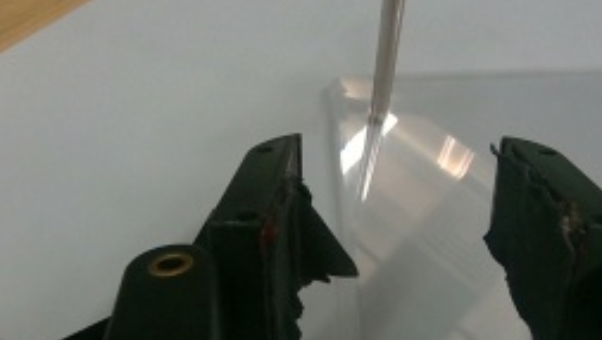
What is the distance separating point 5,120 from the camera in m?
0.18

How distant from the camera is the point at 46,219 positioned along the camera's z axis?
16.5 cm

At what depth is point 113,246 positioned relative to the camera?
16.0 cm

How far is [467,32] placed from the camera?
20.0 centimetres

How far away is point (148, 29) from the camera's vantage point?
20.5cm

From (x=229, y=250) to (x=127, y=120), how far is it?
4.77 inches

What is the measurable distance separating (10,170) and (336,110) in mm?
108

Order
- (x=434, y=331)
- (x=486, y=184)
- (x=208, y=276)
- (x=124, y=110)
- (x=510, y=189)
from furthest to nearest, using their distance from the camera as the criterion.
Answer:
(x=124, y=110) → (x=486, y=184) → (x=434, y=331) → (x=510, y=189) → (x=208, y=276)

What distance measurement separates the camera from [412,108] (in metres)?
0.18

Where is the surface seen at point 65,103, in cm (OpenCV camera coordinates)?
(-8.1, -2.3, 18.8)

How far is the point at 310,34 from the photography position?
0.20 meters

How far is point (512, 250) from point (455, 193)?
7.2 cm

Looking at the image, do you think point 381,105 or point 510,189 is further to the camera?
point 381,105

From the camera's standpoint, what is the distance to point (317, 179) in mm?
169

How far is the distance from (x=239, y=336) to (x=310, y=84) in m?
0.12

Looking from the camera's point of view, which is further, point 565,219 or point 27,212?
point 27,212

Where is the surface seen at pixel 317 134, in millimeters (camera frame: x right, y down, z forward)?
(6, -12, 178)

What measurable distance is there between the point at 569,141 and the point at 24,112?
18.9 cm

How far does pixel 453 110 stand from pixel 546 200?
0.346ft

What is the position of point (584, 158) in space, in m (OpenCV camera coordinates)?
(0.098, -0.004, 0.169)

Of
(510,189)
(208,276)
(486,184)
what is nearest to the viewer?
(208,276)

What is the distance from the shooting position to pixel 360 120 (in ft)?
0.59

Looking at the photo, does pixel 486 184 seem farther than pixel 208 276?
Yes
